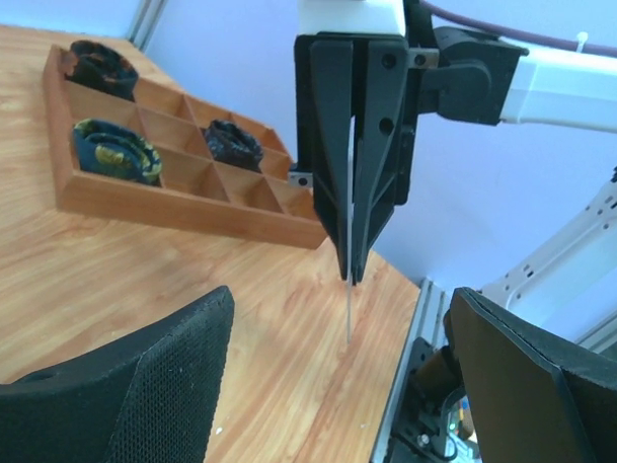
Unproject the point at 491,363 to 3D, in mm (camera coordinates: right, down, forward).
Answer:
(46, 33, 105)

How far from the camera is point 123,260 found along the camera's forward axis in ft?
1.451

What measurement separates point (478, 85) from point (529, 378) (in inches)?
10.67

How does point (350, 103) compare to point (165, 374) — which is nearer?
point (165, 374)

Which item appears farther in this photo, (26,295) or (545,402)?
(26,295)

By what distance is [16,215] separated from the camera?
0.412m

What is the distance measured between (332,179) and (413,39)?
136 mm

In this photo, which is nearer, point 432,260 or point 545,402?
point 545,402

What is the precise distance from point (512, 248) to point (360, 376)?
1.396ft

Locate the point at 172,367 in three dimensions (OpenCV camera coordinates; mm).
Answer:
(-30, 30, 99)

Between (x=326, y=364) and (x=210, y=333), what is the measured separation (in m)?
0.395

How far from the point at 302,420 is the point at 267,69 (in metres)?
0.628

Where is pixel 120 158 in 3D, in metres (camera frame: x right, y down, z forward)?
(-0.180, -0.070, 0.438)

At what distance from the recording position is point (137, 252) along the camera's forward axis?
46.0cm

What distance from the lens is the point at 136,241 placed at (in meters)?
0.472

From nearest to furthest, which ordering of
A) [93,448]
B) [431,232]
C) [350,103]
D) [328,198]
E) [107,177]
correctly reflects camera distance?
[93,448], [350,103], [328,198], [107,177], [431,232]

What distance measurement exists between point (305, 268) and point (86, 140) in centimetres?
30.8

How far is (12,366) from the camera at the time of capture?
31.6 centimetres

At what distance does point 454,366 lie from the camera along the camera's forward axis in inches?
19.75

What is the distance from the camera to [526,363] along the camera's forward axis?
8.4 centimetres

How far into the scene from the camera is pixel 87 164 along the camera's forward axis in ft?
1.435

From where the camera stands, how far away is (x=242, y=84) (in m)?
0.842

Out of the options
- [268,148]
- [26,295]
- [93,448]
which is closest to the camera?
[93,448]
